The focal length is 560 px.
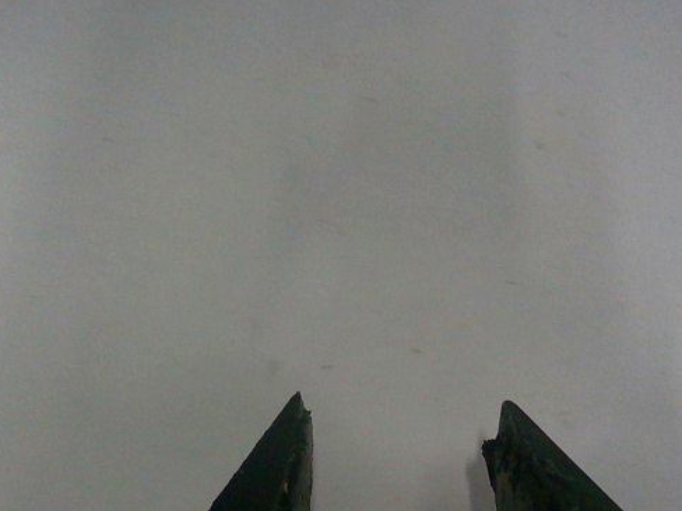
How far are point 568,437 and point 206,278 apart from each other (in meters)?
0.09

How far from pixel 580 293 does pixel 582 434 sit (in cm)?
3.1

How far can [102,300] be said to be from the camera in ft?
0.46

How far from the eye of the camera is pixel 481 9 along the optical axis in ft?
0.55

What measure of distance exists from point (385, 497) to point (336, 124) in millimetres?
96

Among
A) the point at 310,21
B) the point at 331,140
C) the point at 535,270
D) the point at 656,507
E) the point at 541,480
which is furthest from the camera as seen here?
the point at 310,21

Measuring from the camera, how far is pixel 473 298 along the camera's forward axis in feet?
0.41

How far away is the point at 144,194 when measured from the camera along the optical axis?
6.04 inches

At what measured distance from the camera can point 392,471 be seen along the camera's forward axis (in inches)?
4.30

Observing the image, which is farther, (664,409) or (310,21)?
(310,21)

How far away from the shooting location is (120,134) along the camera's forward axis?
16.6 centimetres

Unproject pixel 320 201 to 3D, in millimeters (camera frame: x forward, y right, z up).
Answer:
(143, -5, 13)

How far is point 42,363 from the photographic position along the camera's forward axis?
135mm

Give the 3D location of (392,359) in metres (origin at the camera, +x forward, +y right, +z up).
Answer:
(0.121, 0.011, -0.023)

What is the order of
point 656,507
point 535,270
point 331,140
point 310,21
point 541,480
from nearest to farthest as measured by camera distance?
point 541,480
point 656,507
point 535,270
point 331,140
point 310,21

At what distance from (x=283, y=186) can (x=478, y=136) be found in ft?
0.17

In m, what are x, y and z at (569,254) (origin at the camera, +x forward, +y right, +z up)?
(0.128, 0.053, 0.000)

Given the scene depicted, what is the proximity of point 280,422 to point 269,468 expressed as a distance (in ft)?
0.04

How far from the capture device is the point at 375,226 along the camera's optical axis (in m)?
0.14

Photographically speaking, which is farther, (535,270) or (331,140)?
(331,140)

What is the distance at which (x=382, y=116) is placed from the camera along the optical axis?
0.503ft

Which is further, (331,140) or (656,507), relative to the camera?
(331,140)

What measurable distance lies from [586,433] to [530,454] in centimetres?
3.7
